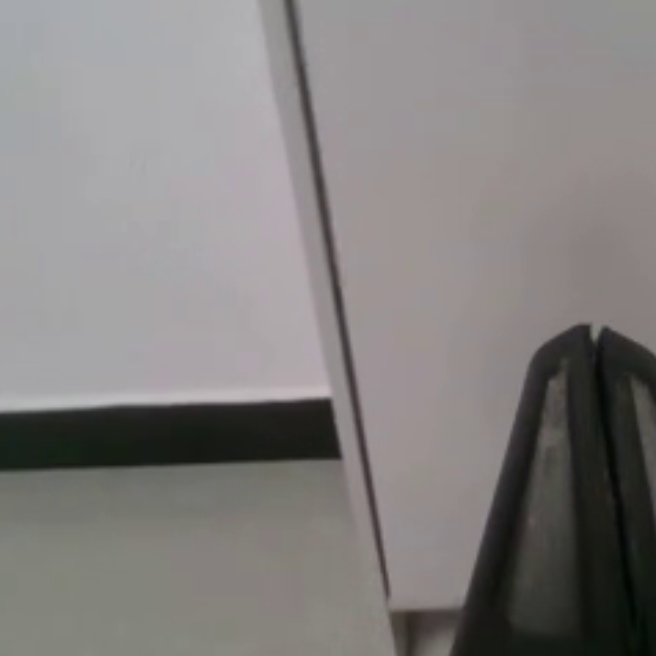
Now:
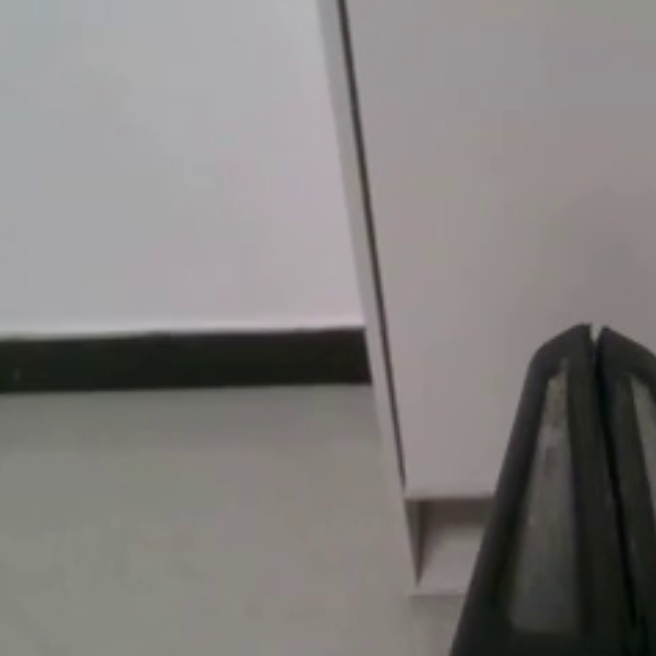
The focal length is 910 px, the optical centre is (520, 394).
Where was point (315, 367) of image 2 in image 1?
[287, 442]
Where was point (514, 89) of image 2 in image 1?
[507, 165]
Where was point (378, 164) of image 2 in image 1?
[344, 253]
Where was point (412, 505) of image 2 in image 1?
[396, 615]
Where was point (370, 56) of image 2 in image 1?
[330, 129]
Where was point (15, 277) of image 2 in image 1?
out of view
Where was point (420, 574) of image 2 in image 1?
out of view
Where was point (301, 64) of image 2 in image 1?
[269, 117]
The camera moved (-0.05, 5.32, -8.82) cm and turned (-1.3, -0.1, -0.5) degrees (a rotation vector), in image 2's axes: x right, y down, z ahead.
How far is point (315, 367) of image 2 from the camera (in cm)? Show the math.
In image 1: (287, 442)
Lens distortion: small
With the camera's turn undone = (287, 442) rotated by (1.3, 0.1, 0.5) degrees = (289, 419)
Parallax in y = 419 - 367 = 52 px
Pixels from centre = 419 - 394 = 25 px
Depth = (focal length × move down - pixels from centre × move ahead) / parallax = (910 × 5.32 - 25 × (-8.82)) / 52 = (4841.2 - (-220.5)) / 52 = 5061.7 / 52 = 97.3 cm
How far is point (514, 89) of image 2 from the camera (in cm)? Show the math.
In image 1: (507, 165)
Lens distortion: small
With the camera's turn undone = (507, 165) rotated by (1.3, 0.1, 0.5) degrees = (511, 143)
Parallax in y = 143 - 89 = 54 px
Pixels from centre = 143 - 394 = -251 px
Depth = (focal length × move down - pixels from centre × move ahead) / parallax = (910 × 5.32 - (-251) × (-8.82)) / 54 = (4841.2 - 2213.82) / 54 = 2627.38 / 54 = 48.7 cm
